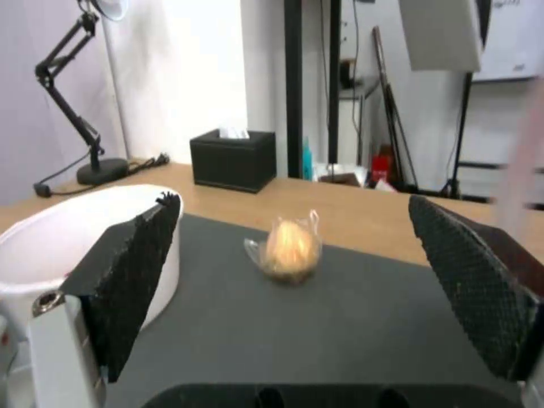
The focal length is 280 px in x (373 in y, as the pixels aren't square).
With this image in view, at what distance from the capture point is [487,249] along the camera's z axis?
0.084 meters

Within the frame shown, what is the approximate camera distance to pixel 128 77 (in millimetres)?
957

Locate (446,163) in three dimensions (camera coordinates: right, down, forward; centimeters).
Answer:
(162.9, -27.4, 258.1)

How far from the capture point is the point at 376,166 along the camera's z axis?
263.2 centimetres

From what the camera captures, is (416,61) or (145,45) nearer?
(145,45)

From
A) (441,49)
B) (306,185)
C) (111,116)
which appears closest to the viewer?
(306,185)

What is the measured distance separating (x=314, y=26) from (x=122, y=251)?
1209 millimetres

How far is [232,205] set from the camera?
65.5 centimetres

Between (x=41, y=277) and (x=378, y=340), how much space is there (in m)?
0.456

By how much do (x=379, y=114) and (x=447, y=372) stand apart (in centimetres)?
269.9

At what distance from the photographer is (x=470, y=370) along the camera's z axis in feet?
0.913

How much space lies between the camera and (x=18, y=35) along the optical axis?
836 millimetres

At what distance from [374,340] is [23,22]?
115.4 cm

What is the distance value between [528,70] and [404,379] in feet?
8.678

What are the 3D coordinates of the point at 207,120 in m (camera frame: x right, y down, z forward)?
(-0.203, -0.190, 0.853)

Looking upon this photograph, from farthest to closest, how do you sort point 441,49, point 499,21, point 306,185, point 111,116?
point 499,21, point 441,49, point 111,116, point 306,185

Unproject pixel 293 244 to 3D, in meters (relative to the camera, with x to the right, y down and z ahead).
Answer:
(0.030, 0.046, 0.404)

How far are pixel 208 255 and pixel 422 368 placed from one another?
0.344 metres

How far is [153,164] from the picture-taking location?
36.00 inches

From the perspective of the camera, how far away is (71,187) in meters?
0.808

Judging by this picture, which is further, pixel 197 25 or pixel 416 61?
pixel 416 61

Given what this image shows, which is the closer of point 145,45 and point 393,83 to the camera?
point 145,45

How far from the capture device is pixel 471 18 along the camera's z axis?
1219 millimetres
